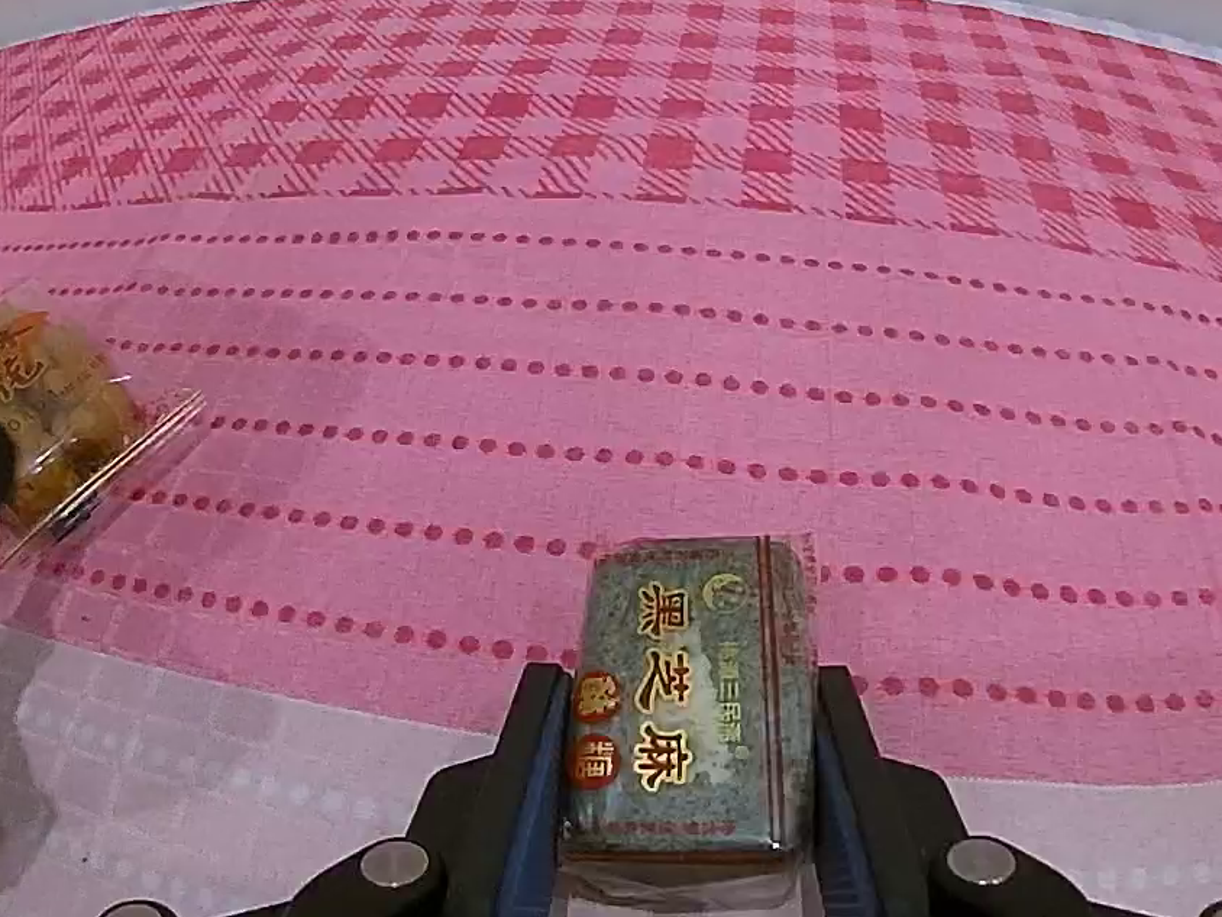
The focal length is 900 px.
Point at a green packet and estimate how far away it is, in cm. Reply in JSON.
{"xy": [685, 809], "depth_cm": 10.1}
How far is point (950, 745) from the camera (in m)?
0.123
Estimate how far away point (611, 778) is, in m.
0.104
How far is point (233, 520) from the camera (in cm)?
14.8
